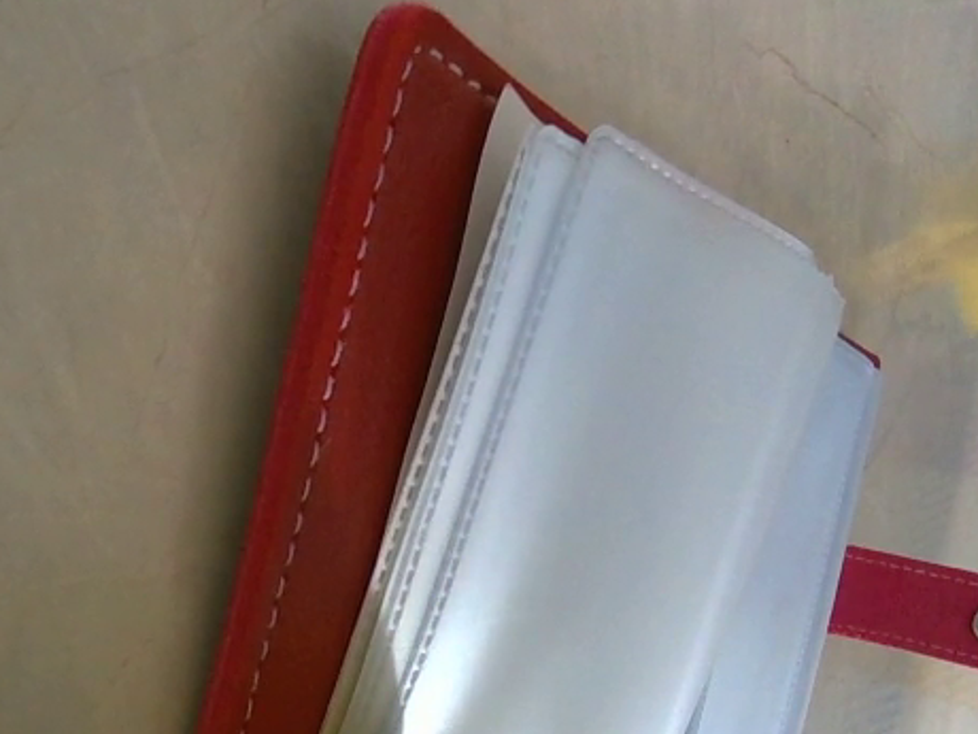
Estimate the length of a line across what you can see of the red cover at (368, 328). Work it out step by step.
Real span ≈ 6.5 cm
Opposite edges: (197, 724), (486, 56)
Span in the image = √((486 − 197)² + (724 − 56)²) = 728 px
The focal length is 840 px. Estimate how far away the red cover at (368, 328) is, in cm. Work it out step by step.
Distance from the camera = focal length × real span ÷ span in the image = 840 × 6.5 ÷ 728 = 7.5 cm
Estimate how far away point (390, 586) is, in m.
0.079
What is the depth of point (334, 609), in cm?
7.7
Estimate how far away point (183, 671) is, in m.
0.074
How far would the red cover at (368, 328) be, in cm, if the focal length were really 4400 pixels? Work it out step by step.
Distance from the camera = focal length × real span ÷ span in the image = 4400 × 6.5 ÷ 728 = 39.3 cm
